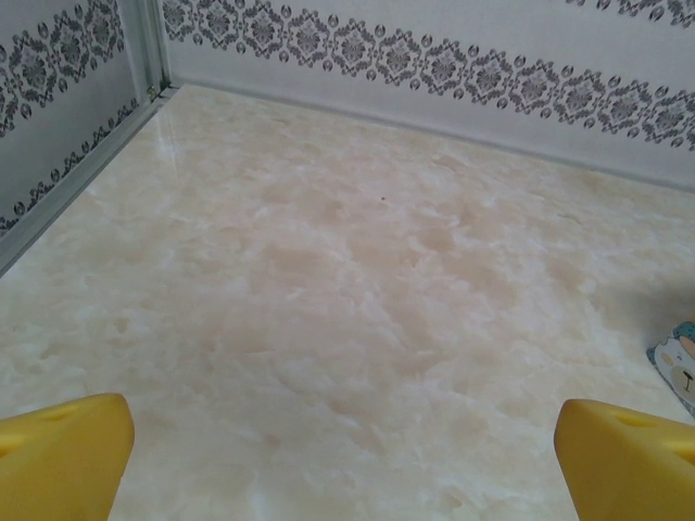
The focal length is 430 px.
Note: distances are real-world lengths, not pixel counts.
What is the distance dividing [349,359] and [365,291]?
0.230 feet

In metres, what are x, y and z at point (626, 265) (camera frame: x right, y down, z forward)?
(0.302, 0.001, 0.447)

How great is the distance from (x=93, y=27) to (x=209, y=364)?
0.432 meters

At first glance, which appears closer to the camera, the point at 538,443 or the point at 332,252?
the point at 538,443

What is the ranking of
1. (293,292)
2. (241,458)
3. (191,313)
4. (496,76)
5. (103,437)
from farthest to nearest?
1. (496,76)
2. (293,292)
3. (191,313)
4. (241,458)
5. (103,437)

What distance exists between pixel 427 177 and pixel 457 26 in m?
0.190

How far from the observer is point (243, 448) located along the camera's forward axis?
0.276 meters

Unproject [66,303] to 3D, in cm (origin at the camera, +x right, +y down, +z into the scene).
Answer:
(-21.3, 3.1, 33.0)

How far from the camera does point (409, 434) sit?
0.976ft

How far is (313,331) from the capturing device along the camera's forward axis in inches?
13.51

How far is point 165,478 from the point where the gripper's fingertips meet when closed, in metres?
0.220

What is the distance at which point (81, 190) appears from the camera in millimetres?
428

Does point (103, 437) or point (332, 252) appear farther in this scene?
point (332, 252)

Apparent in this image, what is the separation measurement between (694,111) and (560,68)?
18.1cm

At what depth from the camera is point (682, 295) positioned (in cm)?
42.8

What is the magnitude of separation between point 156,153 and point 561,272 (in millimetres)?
446

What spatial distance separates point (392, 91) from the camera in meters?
0.580

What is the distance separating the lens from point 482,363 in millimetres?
344

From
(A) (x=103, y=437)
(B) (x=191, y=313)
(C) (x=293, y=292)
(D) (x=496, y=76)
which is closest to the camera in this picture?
(A) (x=103, y=437)

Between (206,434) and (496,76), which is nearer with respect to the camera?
(206,434)

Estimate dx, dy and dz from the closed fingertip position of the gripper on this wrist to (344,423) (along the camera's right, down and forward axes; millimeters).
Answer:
(2, 77, 203)

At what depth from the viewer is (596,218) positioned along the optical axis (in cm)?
49.5

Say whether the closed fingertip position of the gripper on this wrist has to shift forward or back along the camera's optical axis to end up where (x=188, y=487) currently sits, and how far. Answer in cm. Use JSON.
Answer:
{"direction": "forward", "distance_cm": 16.3}

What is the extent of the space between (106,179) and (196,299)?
18.4cm

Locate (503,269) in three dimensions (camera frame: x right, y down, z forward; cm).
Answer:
(16.0, 0.6, 41.8)

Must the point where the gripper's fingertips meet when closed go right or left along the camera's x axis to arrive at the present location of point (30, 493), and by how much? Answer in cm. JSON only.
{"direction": "left", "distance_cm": 4.9}

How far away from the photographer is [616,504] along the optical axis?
0.248ft
